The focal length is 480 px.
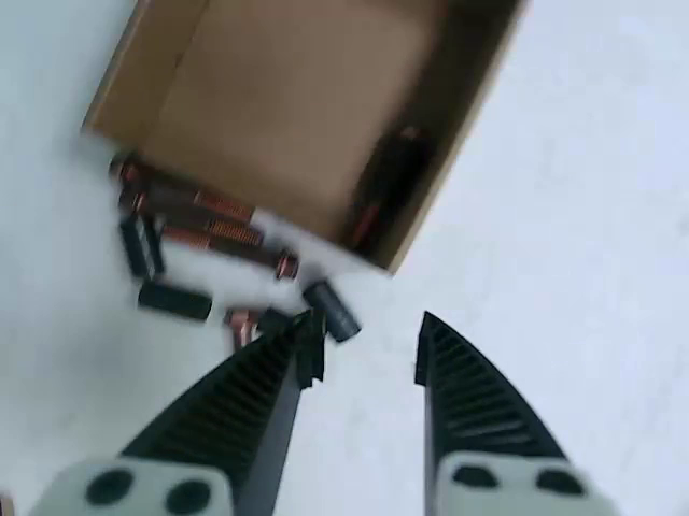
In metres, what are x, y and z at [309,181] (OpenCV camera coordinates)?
(-0.024, -0.042, 0.260)

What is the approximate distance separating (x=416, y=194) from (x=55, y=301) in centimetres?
20.2

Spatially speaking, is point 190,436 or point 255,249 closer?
point 190,436

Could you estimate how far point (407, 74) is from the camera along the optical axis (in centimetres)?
25.9

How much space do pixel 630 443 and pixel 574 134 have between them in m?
0.173

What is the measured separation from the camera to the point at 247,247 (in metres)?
0.254

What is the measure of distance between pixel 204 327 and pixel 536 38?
0.237 m

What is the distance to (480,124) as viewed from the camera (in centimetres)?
26.2

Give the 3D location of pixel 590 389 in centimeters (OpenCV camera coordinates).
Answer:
(13.0, 7.2, 26.7)

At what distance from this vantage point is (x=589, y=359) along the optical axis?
26.6 cm

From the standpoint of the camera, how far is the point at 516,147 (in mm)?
262

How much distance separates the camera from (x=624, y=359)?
26.6cm

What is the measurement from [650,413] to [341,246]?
19.4 centimetres

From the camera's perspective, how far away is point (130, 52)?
21.8 centimetres

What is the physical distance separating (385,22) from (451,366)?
0.697 ft

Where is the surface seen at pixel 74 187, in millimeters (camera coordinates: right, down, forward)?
(-151, -38, 263)

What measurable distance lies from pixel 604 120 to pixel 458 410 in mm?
228

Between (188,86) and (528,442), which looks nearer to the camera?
(528,442)

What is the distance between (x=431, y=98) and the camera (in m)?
0.259

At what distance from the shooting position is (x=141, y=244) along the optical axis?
0.812 feet

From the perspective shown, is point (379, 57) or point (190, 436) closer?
point (190, 436)
